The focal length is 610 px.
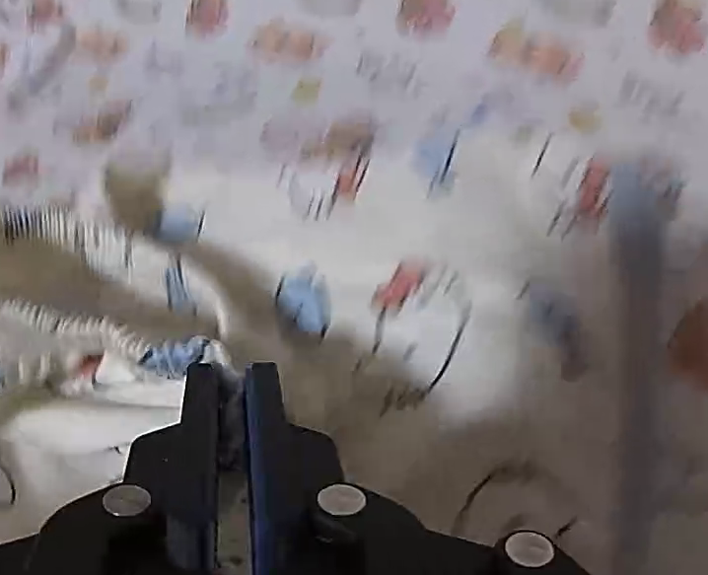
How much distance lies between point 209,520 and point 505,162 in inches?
5.87

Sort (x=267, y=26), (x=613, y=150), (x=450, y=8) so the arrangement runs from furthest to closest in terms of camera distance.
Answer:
(x=267, y=26), (x=450, y=8), (x=613, y=150)

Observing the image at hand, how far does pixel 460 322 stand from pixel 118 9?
0.32m

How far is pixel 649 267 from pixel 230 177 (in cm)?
16.0

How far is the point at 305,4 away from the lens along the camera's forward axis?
0.31 m

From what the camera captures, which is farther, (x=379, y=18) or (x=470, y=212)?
(x=379, y=18)

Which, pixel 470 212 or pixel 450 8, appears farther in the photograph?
pixel 450 8

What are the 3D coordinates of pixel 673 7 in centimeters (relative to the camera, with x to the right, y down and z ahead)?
(16.4, -12.7, 24.3)

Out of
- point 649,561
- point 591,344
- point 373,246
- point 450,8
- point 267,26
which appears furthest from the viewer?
point 267,26

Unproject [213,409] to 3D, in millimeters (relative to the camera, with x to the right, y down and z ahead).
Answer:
(-25, 23, 108)

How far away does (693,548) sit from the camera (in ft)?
0.46

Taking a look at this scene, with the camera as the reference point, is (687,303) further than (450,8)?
No

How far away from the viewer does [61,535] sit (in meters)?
0.07

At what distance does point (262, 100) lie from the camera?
28.3 cm

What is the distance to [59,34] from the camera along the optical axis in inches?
13.64

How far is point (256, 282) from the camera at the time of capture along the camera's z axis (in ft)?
0.61

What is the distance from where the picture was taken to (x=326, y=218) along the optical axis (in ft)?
0.65

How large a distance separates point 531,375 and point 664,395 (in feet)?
0.17

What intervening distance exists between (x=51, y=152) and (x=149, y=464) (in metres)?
0.25

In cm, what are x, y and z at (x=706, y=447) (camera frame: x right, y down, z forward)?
(10.8, 5.0, 15.7)

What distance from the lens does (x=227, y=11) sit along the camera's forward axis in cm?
32.3

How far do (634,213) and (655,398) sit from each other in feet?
0.25

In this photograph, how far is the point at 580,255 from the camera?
0.17 m
